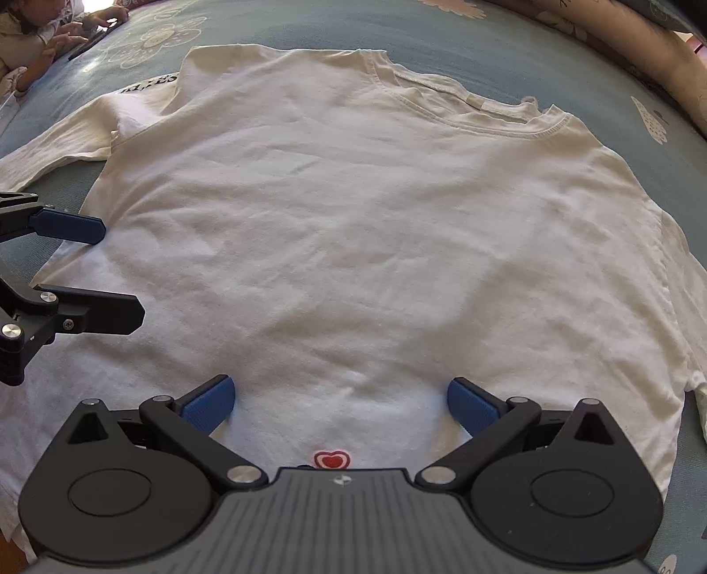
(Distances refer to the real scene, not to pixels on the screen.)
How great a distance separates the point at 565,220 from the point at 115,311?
26.2cm

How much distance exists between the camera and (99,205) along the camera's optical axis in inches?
7.16

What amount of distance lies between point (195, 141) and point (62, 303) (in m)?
0.163

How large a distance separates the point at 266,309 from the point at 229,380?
4.0cm

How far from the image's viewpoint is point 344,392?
0.462ft

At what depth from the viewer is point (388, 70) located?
9.47 inches

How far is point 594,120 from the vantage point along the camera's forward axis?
0.775ft

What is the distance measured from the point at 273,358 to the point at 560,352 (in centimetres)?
14.7

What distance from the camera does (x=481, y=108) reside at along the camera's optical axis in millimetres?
223

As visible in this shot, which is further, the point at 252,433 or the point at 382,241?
the point at 382,241

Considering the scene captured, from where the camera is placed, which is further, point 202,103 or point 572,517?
point 202,103

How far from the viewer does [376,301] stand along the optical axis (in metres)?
0.159

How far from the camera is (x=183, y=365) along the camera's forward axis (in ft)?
0.476

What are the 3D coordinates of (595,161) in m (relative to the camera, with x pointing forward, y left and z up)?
(0.203, -0.221, 0.123)

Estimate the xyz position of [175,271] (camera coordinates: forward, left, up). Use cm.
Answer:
(16.5, 9.1, 1.8)

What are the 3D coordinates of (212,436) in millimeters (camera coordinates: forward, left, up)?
(132, 58, -60)

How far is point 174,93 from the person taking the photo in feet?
0.762

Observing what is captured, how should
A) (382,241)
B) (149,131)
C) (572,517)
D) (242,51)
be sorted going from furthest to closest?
(242,51) > (149,131) > (382,241) > (572,517)

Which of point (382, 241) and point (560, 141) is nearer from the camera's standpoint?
point (382, 241)

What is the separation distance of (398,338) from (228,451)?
0.335ft

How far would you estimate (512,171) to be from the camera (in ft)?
0.639

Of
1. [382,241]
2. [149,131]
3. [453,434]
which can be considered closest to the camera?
[453,434]

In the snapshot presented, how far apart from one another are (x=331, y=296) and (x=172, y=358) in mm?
85
